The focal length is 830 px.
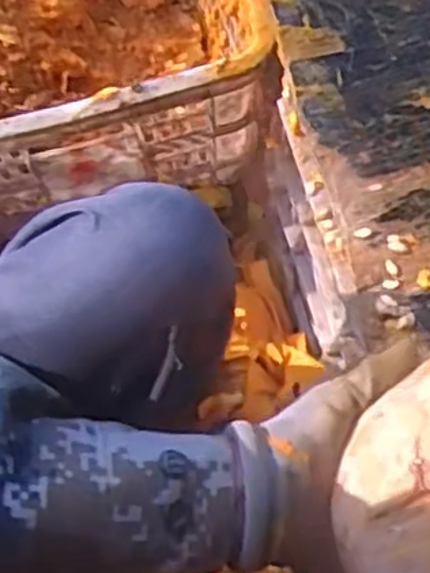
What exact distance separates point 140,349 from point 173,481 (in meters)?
0.07

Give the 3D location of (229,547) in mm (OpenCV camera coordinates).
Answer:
(7, 129, 441)

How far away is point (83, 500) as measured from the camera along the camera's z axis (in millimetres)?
417

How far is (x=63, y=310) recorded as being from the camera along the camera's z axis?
438 mm

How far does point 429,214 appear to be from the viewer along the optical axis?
610 mm

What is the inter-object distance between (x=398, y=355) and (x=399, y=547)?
103 millimetres

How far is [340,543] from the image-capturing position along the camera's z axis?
1.471 ft

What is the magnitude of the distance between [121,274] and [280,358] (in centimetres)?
37.3

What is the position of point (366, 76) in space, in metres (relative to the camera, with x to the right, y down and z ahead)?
(0.121, -0.166, 0.641)

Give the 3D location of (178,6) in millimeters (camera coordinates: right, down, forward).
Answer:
(-45, -347, 993)

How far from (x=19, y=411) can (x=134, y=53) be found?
0.62 meters

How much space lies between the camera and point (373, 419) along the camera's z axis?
0.46m

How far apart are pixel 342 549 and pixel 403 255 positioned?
230 mm

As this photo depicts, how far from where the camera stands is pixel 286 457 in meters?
0.45

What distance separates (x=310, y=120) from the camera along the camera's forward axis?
634 mm

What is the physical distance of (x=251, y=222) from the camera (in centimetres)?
89.8

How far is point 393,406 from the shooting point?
0.46 meters
